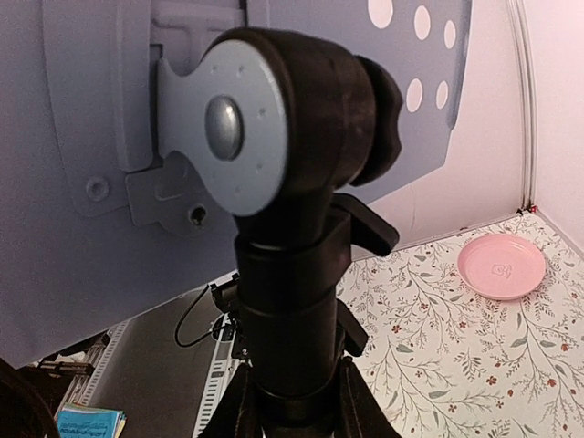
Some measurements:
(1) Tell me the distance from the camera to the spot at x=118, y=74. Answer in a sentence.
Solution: The spot at x=118, y=74 sits about 63 millimeters away.
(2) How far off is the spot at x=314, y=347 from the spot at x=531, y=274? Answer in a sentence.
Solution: It comes to 647 millimeters.
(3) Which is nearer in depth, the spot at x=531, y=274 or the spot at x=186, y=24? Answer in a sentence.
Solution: The nearer one is the spot at x=186, y=24.
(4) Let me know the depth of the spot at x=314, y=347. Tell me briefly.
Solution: Close to 66 millimeters.
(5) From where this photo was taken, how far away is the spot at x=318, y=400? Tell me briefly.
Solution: Roughly 71 millimeters from the viewpoint.
